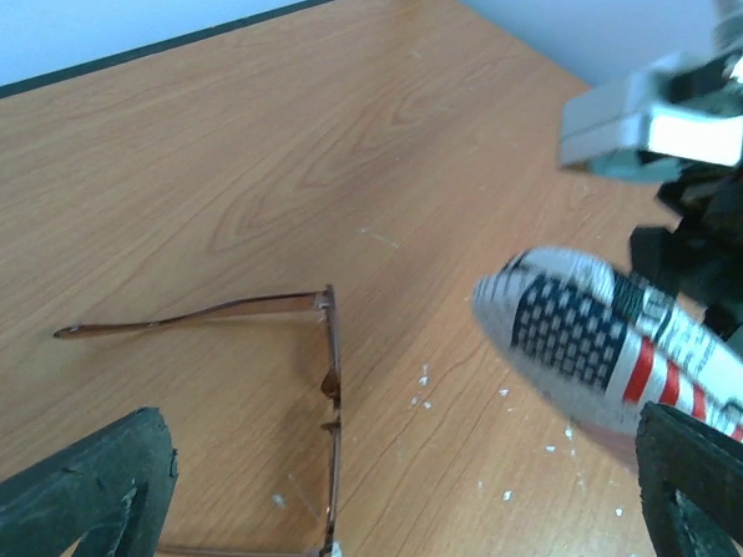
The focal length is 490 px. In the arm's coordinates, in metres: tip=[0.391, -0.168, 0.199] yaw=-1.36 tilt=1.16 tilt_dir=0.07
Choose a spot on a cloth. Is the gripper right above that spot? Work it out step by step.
Cloth: pixel (605, 344)
Going straight down, the gripper lands: below the picture
Error right in the picture ≈ 0.048 m
Error up in the picture ≈ 0.024 m
Picture right, in the arm's axes = (cos(yaw), sin(yaw)) = (cos(-1.36), sin(-1.36)) = (0.209, -0.978)
Picture up, in the arm's axes = (-sin(yaw), cos(yaw)) = (0.978, 0.209)
Move = error right * picture right + error up * picture up = 0.048 * (0.209, -0.978) + 0.024 * (0.978, 0.209) = (0.034, -0.042) m
Target = tip + move = (0.391, -0.168) + (0.034, -0.042) = (0.425, -0.210) m
Length of the move = sqrt(0.034^2 + (-0.042)^2) = 0.054 m
Lined up (within 0.02 m)? 0.054 >= 0.02, so no
